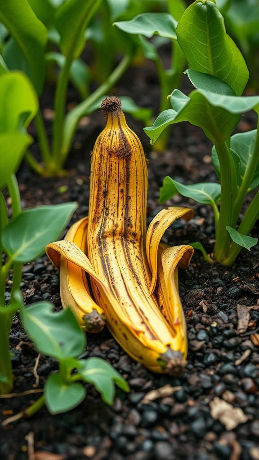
Query: How long is the wood chip at (160, 393) from one end to the other, in metres?
Result: 0.027
Query: gripper aperture needed for the broad green leaf at (53, 330), in metres?
Result: 0.031
Query: Does the banana peel at (127, 255) surpass 0.04 m in width? Answer yes or no.
Result: yes
Query: Estimate the physical length of the banana peel at (127, 255) from the picture. [metres]
Result: 0.194
Query: The banana peel at (127, 255) and the dry leaf at (226, 413): which of them is farther from the lens?
Result: banana peel
